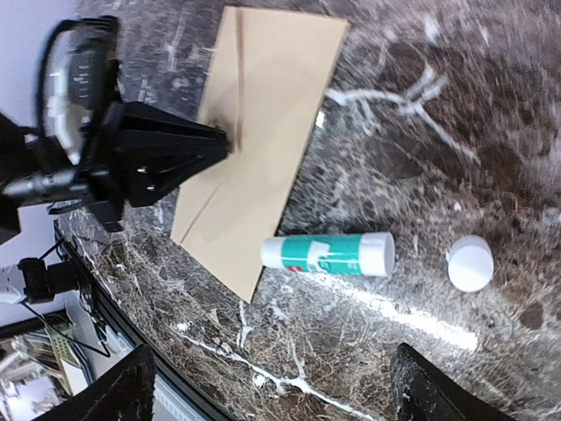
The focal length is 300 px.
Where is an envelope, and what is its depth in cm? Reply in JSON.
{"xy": [275, 56], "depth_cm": 19.2}
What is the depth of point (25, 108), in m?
0.491
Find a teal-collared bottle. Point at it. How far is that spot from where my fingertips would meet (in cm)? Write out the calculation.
Where the fingertips would meet: at (273, 363), depth ≈ 9.4 cm
Teal-collared bottle: at (366, 253), depth ≈ 15.0 cm
Ahead = object depth - fingertip depth = 15.0 - 9.4 = 5.6 cm
Right of the fingertips ≈ 4.9 cm
Down from the fingertips ≈ -3.0 cm
Straight-line distance = √(ahead² + right² + down²) = √(5.6² + 4.9² + (-3.0)²) = 8.0 cm
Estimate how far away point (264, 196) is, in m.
0.212
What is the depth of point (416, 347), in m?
0.159
